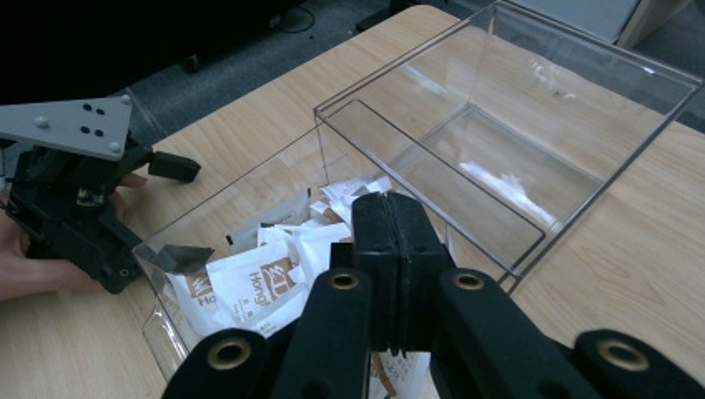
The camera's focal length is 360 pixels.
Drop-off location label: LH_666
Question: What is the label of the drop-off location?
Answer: The drop-off location label is LH_666.

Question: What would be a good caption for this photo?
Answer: Black grippers work around a clear plastic container of white and brown packets on a wooden table.

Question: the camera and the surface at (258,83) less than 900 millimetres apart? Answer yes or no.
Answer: No

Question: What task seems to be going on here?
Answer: A gripper seems to be reaching into a clear container to pick up small paper packets.

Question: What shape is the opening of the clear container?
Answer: The opening of the container is rectangular.

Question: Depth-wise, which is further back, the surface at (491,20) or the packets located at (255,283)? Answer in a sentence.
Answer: It's the surface at (491,20).

